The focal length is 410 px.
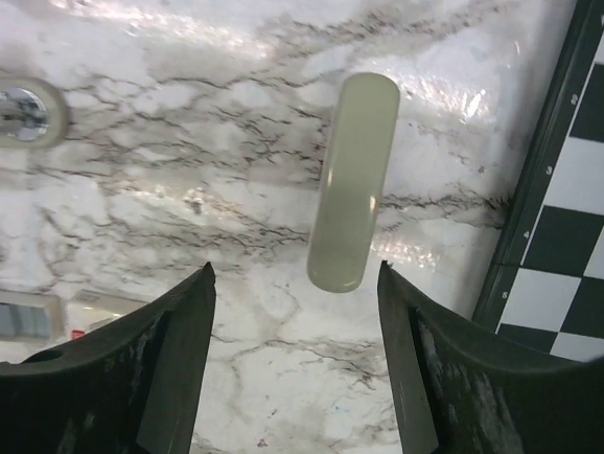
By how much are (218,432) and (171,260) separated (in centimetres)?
13.9

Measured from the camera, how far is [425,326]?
0.089 metres

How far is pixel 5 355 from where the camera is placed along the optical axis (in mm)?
288

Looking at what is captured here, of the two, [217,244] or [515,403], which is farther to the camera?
[217,244]

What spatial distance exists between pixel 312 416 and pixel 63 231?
20.7cm

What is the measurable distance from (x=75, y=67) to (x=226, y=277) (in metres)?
0.144

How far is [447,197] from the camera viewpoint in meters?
0.233

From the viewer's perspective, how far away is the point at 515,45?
204 millimetres

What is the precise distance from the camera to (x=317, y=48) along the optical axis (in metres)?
0.210

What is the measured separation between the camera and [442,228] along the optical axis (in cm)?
24.0

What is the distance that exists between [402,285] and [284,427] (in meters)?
0.222

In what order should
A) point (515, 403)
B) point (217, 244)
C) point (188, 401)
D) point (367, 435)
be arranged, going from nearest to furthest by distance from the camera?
point (515, 403) → point (188, 401) → point (217, 244) → point (367, 435)

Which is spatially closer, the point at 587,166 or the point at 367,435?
the point at 587,166

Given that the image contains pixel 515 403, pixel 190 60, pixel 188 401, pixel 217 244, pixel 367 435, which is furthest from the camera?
pixel 367 435

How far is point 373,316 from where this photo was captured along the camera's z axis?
26.2cm

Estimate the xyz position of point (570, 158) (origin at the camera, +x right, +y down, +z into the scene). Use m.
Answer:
(0.136, -0.035, 0.202)

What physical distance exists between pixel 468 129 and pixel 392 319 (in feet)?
0.472

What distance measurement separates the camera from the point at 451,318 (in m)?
0.094

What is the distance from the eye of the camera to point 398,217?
0.239 meters

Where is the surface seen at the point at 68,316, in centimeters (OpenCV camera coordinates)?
(-14.4, 5.5, 25.6)

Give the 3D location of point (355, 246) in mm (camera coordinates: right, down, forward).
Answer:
(26, 9, 195)

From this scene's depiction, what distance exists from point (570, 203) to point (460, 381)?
0.188m

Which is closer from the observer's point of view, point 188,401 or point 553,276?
point 188,401
